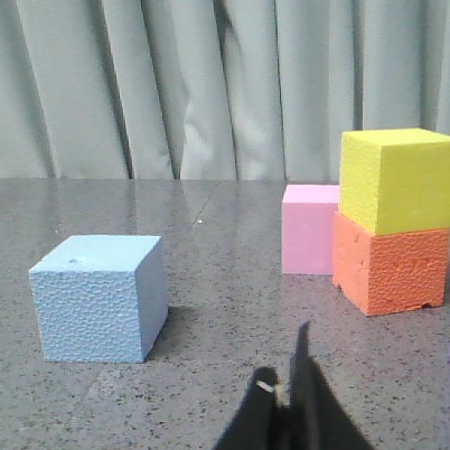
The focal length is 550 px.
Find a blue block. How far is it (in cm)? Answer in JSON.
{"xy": [100, 293], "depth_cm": 31.3}
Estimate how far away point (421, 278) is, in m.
0.383
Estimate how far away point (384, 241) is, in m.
0.364
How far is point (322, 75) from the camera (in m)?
0.730
